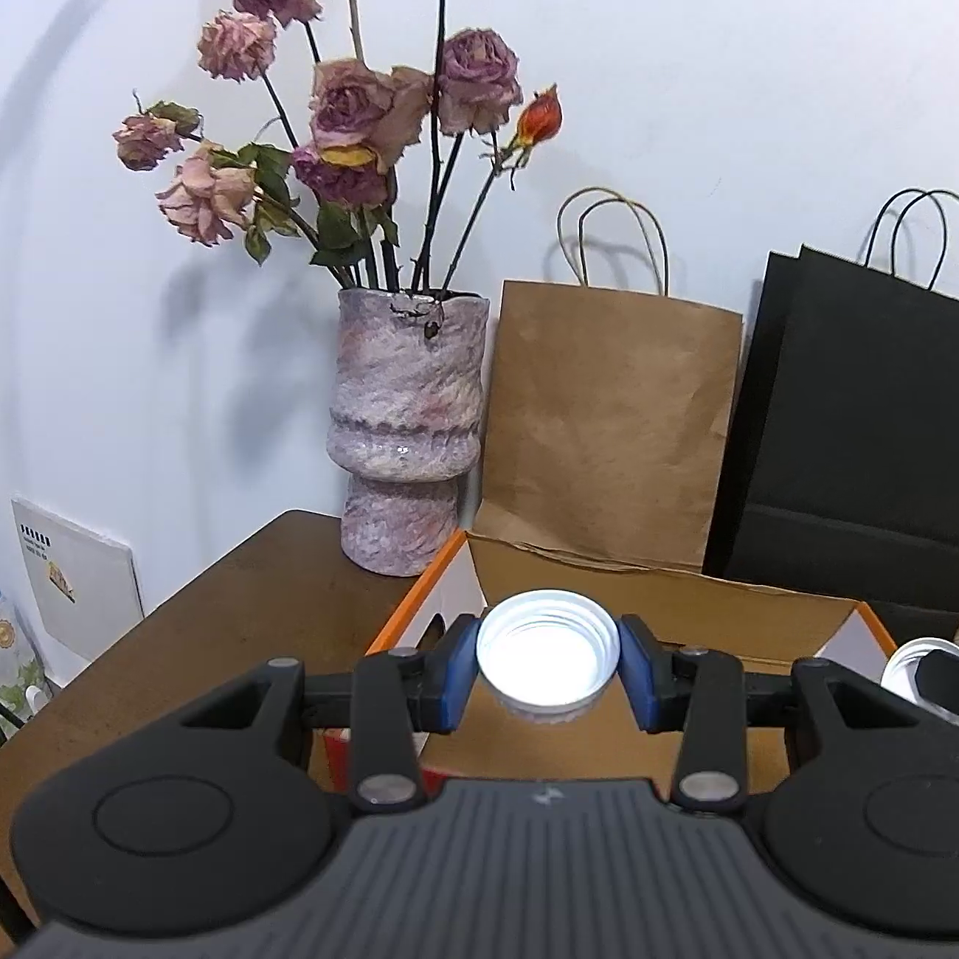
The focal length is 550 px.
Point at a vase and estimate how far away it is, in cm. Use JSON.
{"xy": [407, 400], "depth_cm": 39.7}
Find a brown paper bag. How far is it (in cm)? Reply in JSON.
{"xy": [612, 387], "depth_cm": 43.8}
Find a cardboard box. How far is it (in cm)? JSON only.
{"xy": [768, 627], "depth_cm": 40.4}
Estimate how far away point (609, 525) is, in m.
0.46
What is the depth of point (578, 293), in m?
0.43
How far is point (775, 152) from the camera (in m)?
0.40
